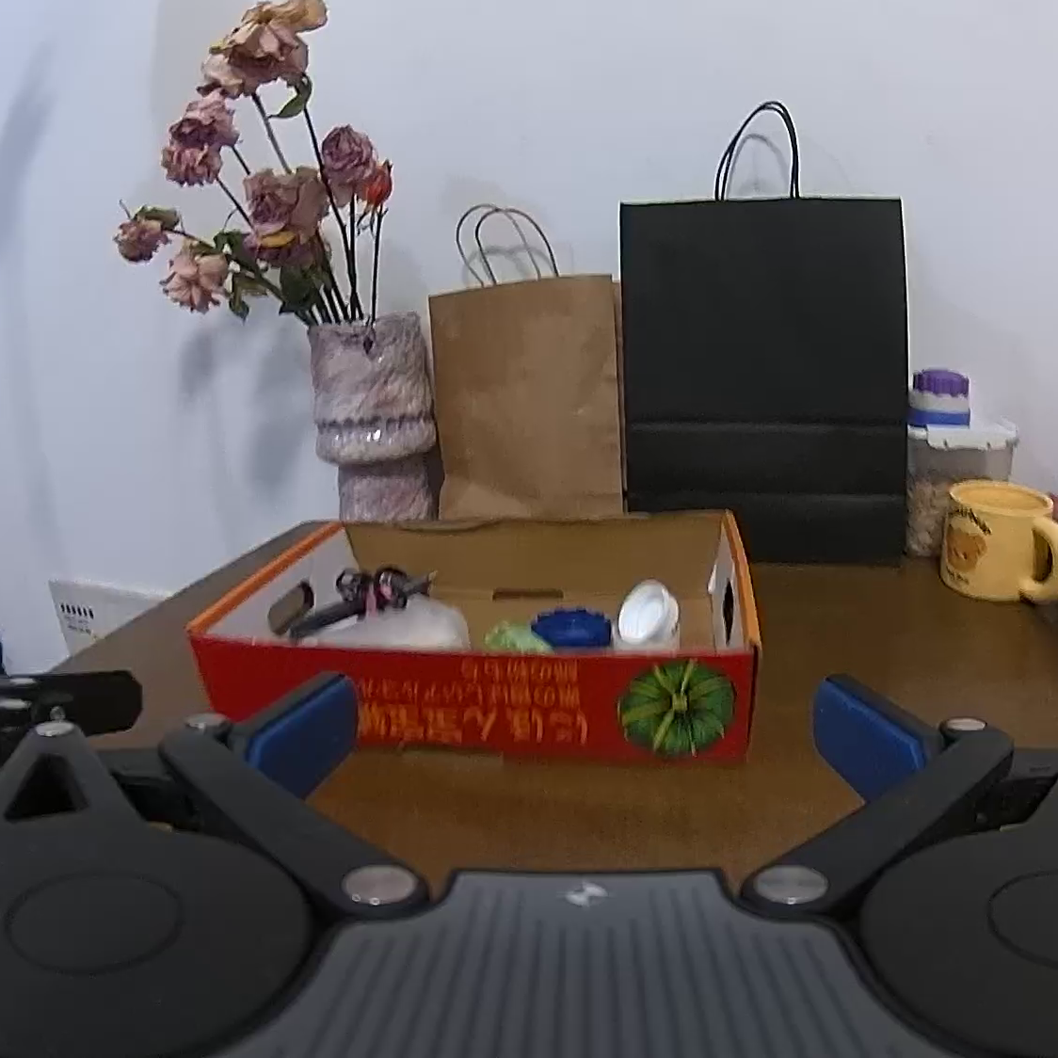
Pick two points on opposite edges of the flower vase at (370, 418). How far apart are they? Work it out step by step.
Real span ~ 12.5 cm
Opposite edges: (315, 422), (432, 414)
Apparent span = sqrt((432 - 315)**2 + (422 - 414)**2) = 117 px
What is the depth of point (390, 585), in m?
0.447
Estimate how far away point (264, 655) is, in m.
0.359
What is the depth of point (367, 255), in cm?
75.3
